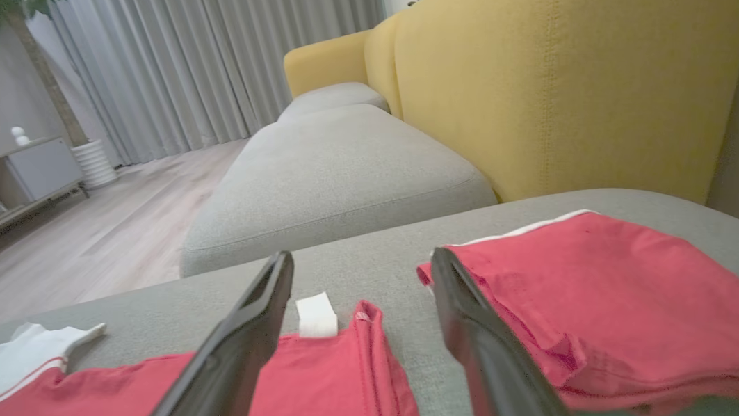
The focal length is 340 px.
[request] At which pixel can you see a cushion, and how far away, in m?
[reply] [339, 173], 0.6 m
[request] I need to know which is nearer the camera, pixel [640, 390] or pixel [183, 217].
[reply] Pixel [640, 390].
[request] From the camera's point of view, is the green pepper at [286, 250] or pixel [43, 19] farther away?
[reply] This photo doesn't show any green pepper.
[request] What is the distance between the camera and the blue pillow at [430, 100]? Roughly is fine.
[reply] I can't answer that: there isn't a blue pillow in the photo.
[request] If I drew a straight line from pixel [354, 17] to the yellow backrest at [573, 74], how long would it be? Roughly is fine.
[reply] 3.2 m.
